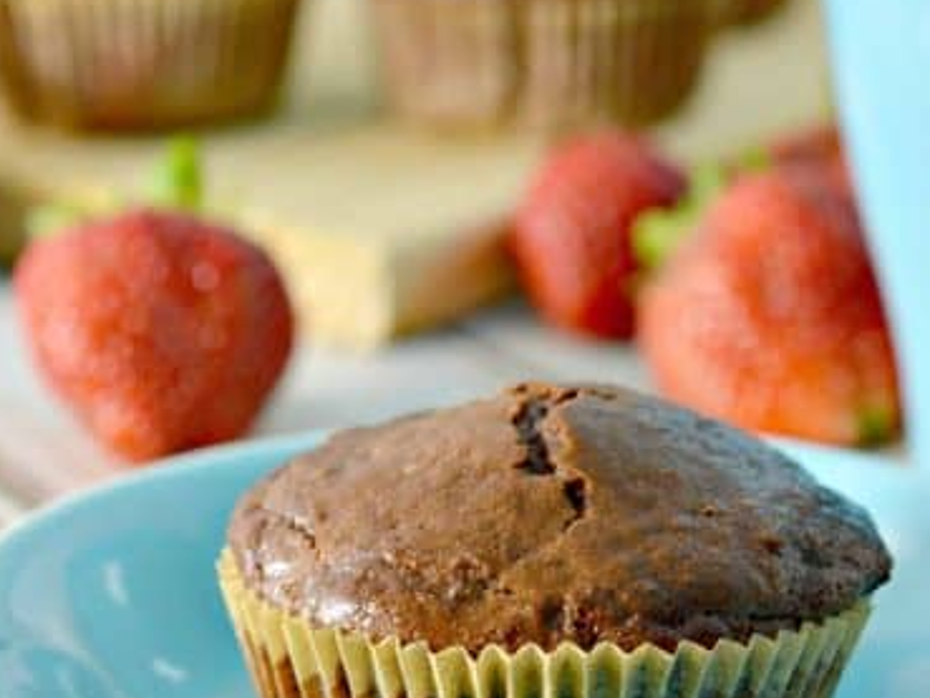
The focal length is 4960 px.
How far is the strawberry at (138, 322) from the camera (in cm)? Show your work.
Edges: (21, 330), (295, 330)
Actual size: about 4.1 cm
Size in pixels = 295 - 21 = 274 px
Distance from the camera = focal length * actual size / size in pixels = 4960 * 4.1 / 274 = 74.2 cm
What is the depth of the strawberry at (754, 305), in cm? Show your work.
Edges: (795, 160), (795, 442)
Actual size: about 4.2 cm
Size in pixels = 442 - 160 = 282 px
Distance from the camera = focal length * actual size / size in pixels = 4960 * 4.2 / 282 = 73.9 cm
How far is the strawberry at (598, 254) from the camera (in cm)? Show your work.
Edges: (627, 134), (558, 330)
Actual size: about 3.3 cm
Size in pixels = sqrt((627 - 558)^2 + (330 - 134)^2) = 208 px
Distance from the camera = focal length * actual size / size in pixels = 4960 * 3.3 / 208 = 78.7 cm
